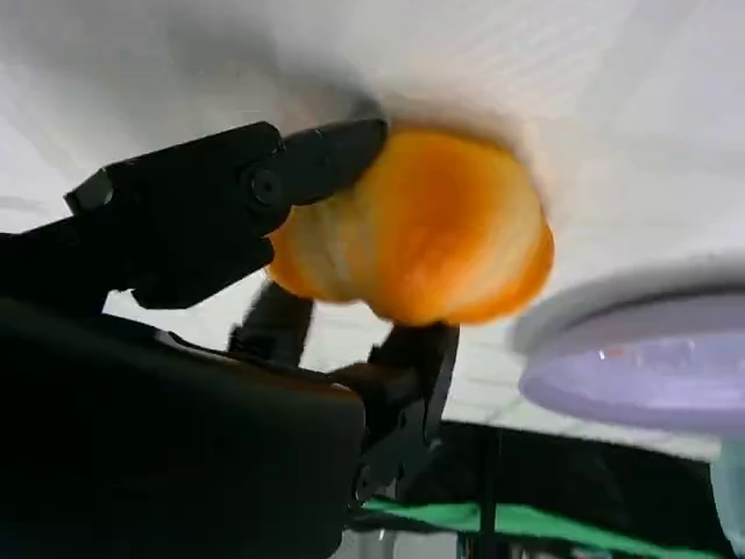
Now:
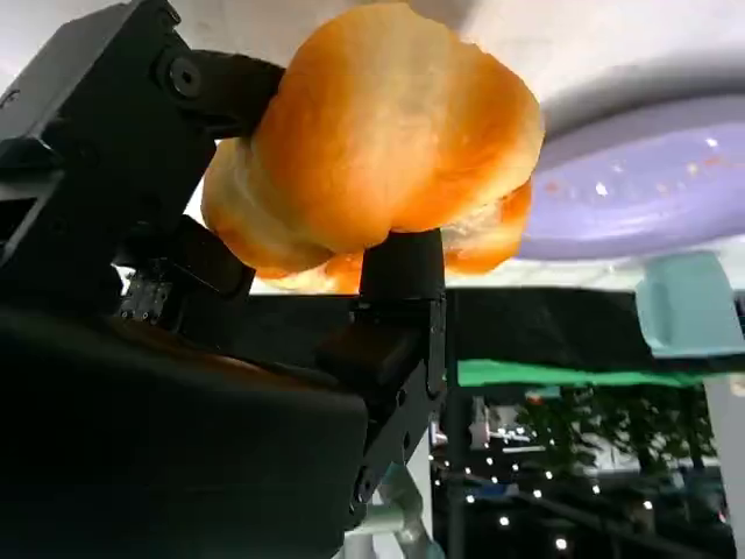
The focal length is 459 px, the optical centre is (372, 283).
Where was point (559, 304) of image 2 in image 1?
[616, 457]
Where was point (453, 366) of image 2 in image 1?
[490, 509]
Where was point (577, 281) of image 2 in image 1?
[639, 441]
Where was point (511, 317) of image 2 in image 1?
[560, 462]
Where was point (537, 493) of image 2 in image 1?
out of view
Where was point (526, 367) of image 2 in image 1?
[574, 524]
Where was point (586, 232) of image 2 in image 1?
[651, 400]
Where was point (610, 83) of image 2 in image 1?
[685, 269]
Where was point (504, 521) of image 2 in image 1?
out of view
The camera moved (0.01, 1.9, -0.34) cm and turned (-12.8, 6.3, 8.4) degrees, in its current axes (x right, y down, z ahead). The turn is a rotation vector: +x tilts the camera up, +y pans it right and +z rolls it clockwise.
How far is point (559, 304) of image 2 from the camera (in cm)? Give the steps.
In image 1: (616, 457)
Lens distortion: small
Corrected for the turn = (616, 457) rotated by (12.8, -6.3, -8.4) degrees = (558, 312)
Parallax in y = 312 - 304 = 8 px, too small to triangulate
Depth by eye ≈ 95.1 cm
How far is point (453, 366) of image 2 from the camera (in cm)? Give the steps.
In image 1: (490, 509)
Lens distortion: small
Corrected for the turn = (490, 509) rotated by (12.8, -6.3, -8.4) degrees = (452, 375)
Parallax in y = 375 - 366 = 9 px, too small to triangulate
Depth by eye ≈ 88.0 cm
